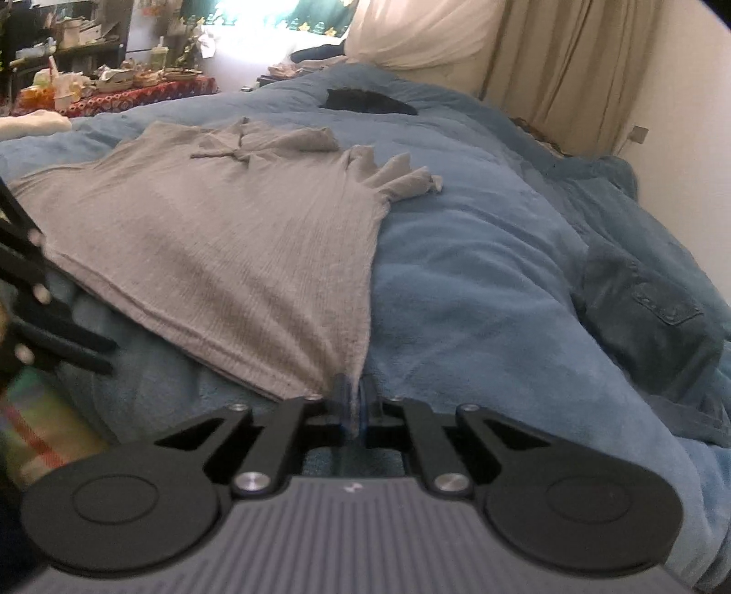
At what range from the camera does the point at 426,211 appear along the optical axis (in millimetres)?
280

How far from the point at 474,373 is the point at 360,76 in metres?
1.606

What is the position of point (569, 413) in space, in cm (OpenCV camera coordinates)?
(10.8, 5.6, 13.6)

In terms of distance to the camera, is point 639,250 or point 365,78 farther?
point 365,78

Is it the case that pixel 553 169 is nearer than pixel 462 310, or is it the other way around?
pixel 462 310

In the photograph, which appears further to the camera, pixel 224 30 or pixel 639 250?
pixel 224 30

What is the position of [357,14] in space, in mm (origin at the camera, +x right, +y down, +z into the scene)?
(25, -1693, 1443)

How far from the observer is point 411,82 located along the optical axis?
4.463ft

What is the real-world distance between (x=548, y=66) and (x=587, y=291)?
1.638 meters

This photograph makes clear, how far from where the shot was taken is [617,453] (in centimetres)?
12.1

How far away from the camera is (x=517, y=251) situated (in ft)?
0.866

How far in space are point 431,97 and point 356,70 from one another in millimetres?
416

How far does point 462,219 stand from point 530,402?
0.176m

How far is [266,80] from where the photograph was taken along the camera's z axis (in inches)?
66.53

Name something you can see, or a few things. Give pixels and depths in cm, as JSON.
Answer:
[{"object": "blue blanket", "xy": [480, 283], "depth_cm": 19.6}]

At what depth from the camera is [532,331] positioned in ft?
0.558

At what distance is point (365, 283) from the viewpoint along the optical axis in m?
0.193

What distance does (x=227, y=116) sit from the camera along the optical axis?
587 mm
